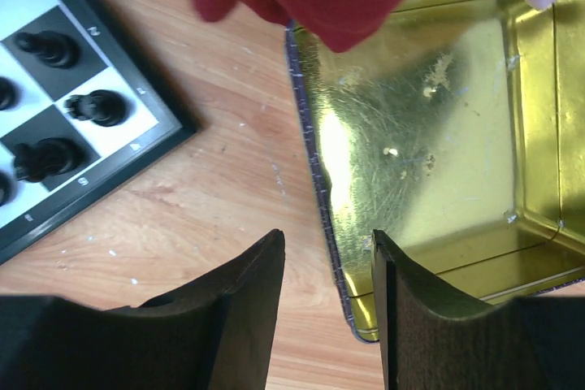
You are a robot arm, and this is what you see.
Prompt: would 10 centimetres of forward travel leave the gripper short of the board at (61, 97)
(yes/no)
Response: No

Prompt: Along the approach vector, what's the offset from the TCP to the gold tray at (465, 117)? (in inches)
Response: 3.9 inches

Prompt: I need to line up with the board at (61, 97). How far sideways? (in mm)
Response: Left 128 millimetres

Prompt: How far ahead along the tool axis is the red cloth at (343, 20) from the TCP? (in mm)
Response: 35 millimetres

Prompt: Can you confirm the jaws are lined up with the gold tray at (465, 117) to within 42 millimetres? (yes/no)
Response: No

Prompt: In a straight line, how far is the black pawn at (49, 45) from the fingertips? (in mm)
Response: 152 millimetres

